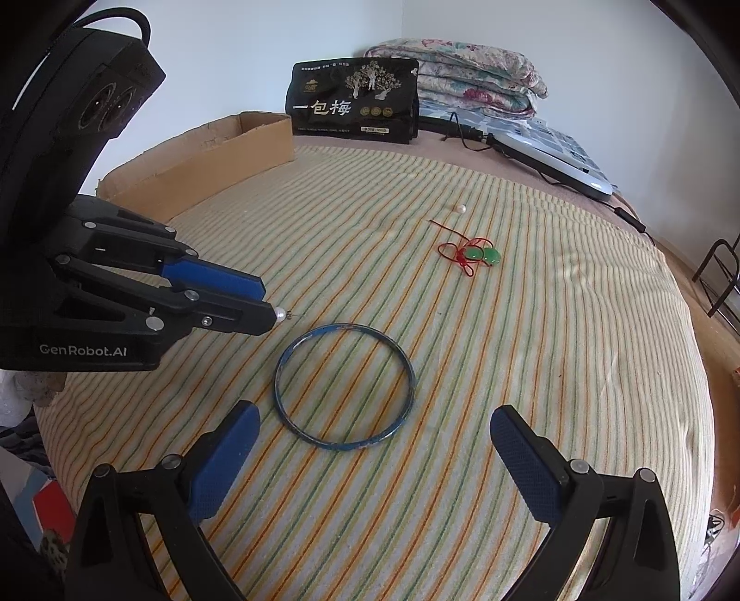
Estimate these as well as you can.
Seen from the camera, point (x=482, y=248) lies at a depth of 8.4 in.
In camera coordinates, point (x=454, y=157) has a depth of 14.5 in.
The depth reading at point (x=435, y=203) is 9.9 in.
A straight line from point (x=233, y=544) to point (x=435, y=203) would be 11.7 in long.
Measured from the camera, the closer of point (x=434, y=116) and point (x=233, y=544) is point (x=233, y=544).
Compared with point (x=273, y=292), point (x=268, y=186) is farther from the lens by 3.9 in.
